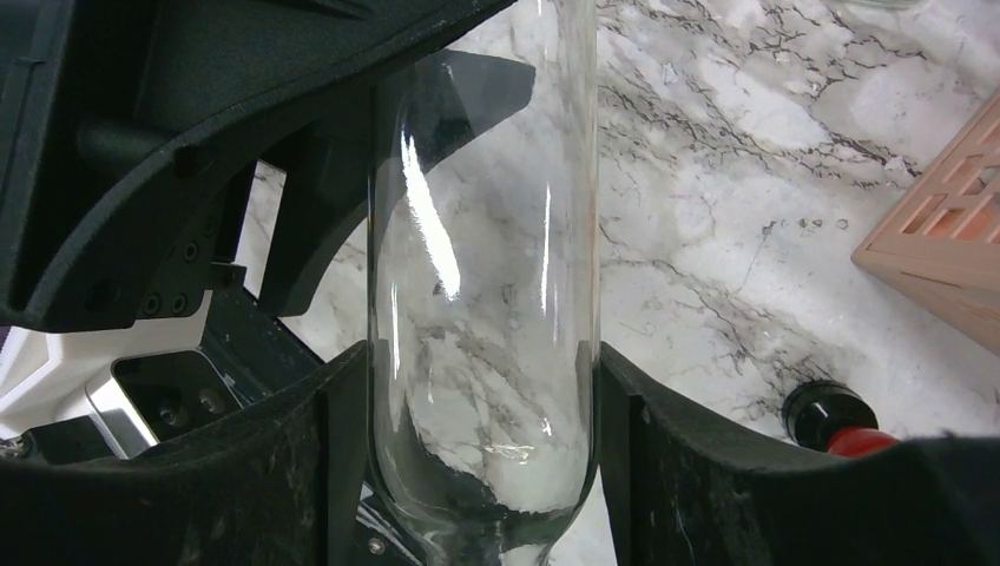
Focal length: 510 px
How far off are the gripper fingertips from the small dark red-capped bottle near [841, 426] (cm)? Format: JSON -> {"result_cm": 20.9}
